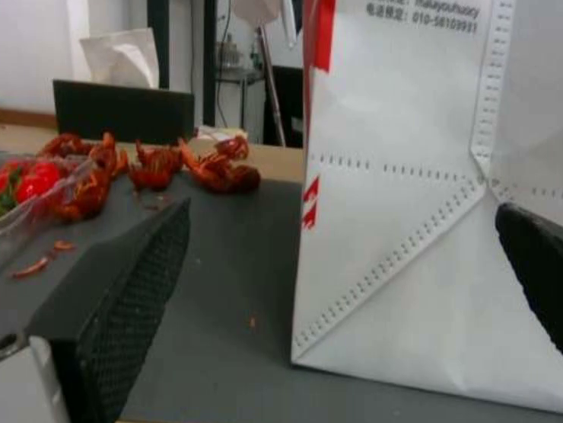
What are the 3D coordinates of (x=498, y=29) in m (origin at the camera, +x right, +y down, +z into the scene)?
(0.105, -0.066, 0.167)

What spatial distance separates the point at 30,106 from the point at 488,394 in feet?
2.90

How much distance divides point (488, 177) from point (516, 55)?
0.05 metres

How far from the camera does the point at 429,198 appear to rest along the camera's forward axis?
185mm

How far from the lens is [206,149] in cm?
72.6

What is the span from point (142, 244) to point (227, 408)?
123 mm

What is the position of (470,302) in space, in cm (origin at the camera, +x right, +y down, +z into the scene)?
(10.0, 3.6, 18.9)

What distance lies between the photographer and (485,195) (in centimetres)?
18.1

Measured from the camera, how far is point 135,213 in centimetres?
41.5

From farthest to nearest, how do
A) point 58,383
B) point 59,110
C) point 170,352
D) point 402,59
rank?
point 59,110 > point 170,352 > point 402,59 > point 58,383

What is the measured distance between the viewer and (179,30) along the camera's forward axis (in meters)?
1.04

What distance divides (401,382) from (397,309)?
0.03 meters

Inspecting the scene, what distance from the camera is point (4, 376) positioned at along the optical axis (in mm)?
66

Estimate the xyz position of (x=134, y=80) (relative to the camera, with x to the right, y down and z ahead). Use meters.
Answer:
(-0.280, -0.188, 0.719)

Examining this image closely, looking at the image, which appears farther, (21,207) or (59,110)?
(59,110)

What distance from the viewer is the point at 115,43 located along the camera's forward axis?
2.263 ft

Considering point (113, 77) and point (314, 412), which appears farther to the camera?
point (113, 77)

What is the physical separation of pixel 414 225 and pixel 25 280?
284 millimetres

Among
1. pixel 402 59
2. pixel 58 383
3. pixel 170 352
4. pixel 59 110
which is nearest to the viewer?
pixel 58 383

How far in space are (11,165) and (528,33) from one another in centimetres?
46.6

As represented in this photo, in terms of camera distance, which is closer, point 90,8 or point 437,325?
point 437,325

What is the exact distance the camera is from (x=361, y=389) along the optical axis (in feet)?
0.67

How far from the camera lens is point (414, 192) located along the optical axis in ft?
0.61
